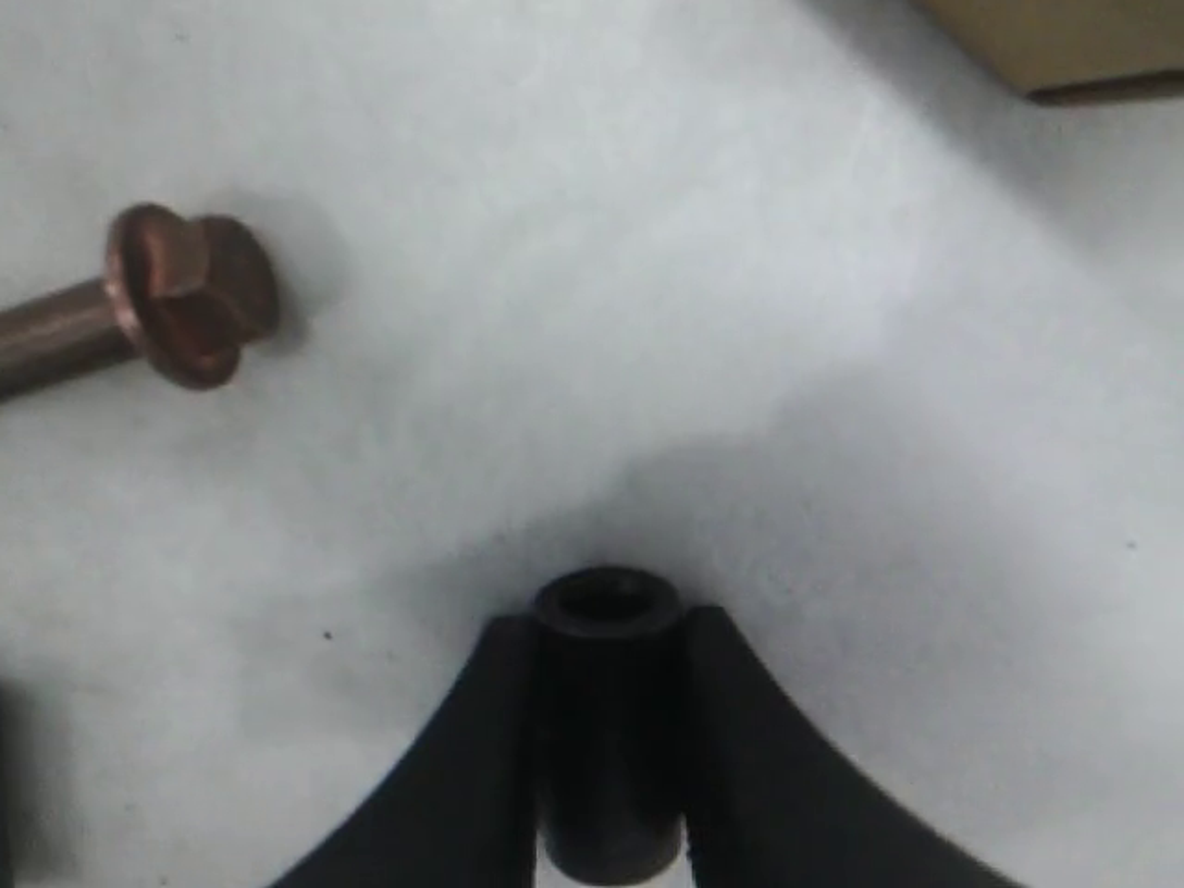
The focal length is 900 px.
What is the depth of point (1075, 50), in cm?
8.8
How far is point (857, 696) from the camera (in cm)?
11.8
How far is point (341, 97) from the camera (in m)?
0.097
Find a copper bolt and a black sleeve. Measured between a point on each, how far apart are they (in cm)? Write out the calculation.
Copper bolt: pixel (185, 296), depth ≈ 9.4 cm
Black sleeve: pixel (605, 722), depth ≈ 10.0 cm
Offset across the image ≈ 6.3 cm
Depth offset = 10.0 − 9.4 = 0.6 cm
Distance = √(offset across the image² + depth offset²) = √(6.3² + 0.6²) = 6.3 cm
